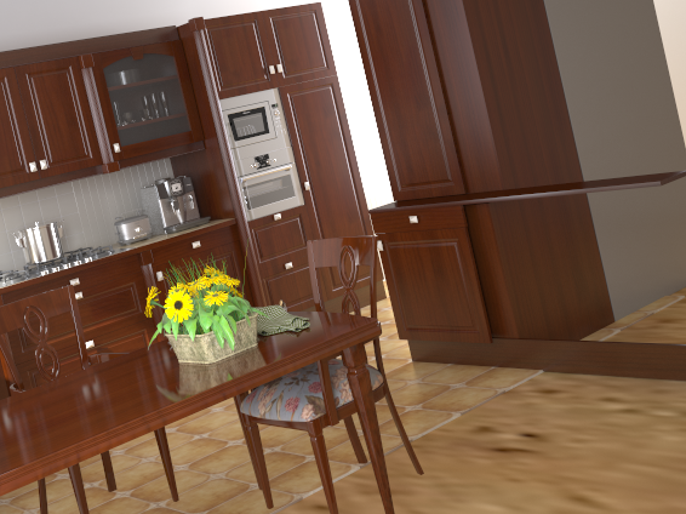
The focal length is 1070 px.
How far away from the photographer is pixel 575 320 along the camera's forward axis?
17.0 feet

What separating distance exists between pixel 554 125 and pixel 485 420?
5.08 ft

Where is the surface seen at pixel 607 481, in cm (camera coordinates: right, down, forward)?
(84, 71, 353)

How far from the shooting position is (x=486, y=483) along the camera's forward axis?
3.75 m

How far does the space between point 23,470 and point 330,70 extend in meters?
4.98

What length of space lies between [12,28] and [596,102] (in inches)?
134

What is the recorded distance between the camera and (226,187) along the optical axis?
21.2 feet

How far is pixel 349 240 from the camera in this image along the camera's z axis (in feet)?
11.1

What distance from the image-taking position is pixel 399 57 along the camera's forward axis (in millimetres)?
5137

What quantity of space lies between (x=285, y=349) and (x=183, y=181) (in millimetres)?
3802

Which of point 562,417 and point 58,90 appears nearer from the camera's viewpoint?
point 562,417

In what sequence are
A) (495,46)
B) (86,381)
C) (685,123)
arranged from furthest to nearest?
(685,123), (495,46), (86,381)

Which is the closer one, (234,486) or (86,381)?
(86,381)

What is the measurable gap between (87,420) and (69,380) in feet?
1.78

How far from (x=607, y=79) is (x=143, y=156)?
2.67m

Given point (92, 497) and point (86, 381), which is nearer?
point (86, 381)

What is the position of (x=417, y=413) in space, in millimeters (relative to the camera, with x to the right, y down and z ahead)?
(313, 654, 4632)

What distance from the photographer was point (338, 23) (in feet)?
25.6

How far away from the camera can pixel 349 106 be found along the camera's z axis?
25.7 ft

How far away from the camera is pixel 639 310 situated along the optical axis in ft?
17.9

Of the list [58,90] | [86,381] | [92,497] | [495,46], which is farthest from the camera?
[58,90]

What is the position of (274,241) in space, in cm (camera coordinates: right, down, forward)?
(-42, -10, 666)

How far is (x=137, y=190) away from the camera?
671cm
